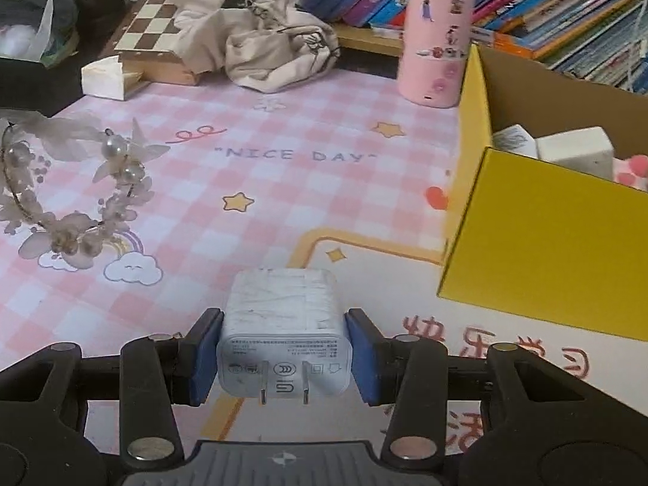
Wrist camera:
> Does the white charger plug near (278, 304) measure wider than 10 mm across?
yes
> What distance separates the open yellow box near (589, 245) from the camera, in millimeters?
It's roughly 222 mm from the lens.
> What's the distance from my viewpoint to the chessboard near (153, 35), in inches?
About 21.9 in from the camera.
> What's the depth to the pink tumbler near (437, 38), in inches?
18.6 in from the camera.
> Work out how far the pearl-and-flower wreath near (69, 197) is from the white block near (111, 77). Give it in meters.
About 0.215 m apart.
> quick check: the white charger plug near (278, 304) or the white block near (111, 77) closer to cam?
The white charger plug, it seems.
